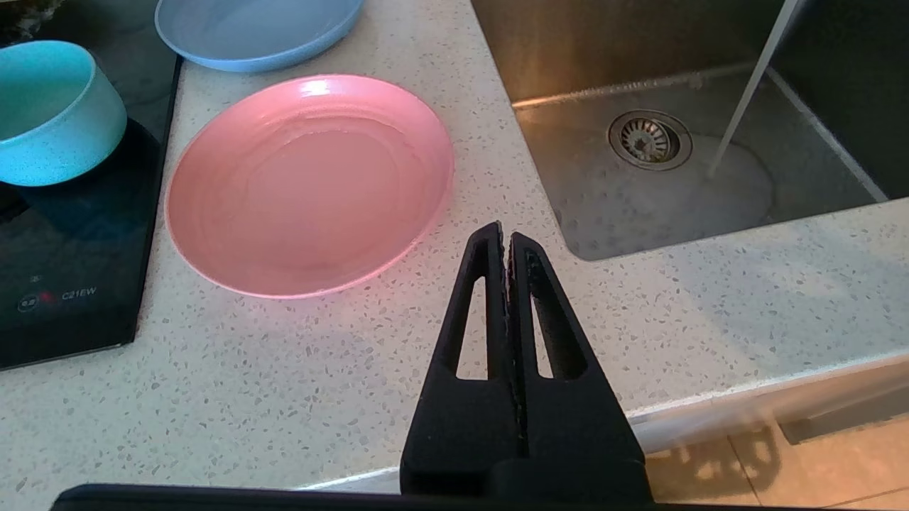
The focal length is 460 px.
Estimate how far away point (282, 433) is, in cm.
26.0
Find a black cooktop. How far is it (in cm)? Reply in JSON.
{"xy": [77, 224], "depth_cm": 34.3}
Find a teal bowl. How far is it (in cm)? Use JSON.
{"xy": [45, 96], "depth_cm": 40.3}
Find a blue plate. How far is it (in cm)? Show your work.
Pixel: (241, 36)
Opposite edges: (160, 36), (344, 36)
Span in the image = 344 - 160 = 184 px
Real span ≈ 17.4 cm
Depth = focal length · real span / span in the image = 460 · 17.4 / 184 = 43.5 cm
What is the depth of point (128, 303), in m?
0.302
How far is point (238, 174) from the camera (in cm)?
36.9
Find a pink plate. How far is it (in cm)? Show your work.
Pixel: (307, 192)
Opposite edges: (175, 245), (444, 128)
Span in the image = √((444 - 175)² + (245 - 128)²) = 293 px
Real span ≈ 20.9 cm
Depth = focal length · real span / span in the image = 460 · 20.9 / 293 = 32.8 cm
